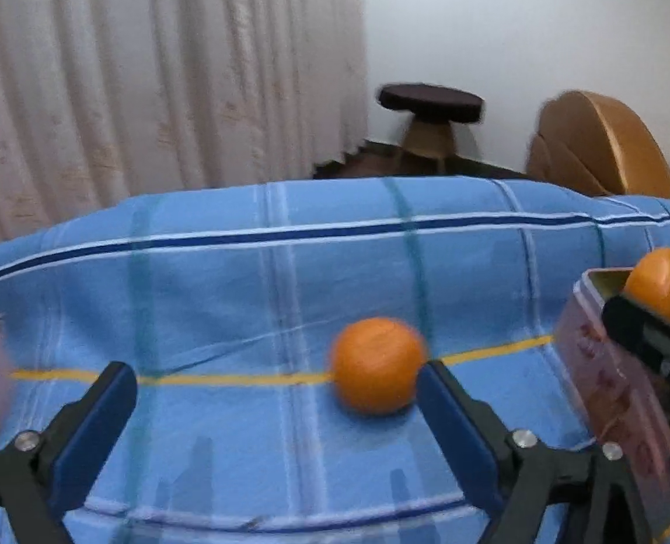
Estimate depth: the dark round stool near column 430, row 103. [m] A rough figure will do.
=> About 1.62 m
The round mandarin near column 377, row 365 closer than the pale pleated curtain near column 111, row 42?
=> Yes
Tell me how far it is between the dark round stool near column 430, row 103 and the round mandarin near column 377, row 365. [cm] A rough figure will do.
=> About 178 cm
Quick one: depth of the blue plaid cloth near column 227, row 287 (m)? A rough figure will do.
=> About 0.18 m
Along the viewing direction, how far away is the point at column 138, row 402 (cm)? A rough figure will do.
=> About 16 cm
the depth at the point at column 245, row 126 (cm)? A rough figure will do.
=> About 111 cm
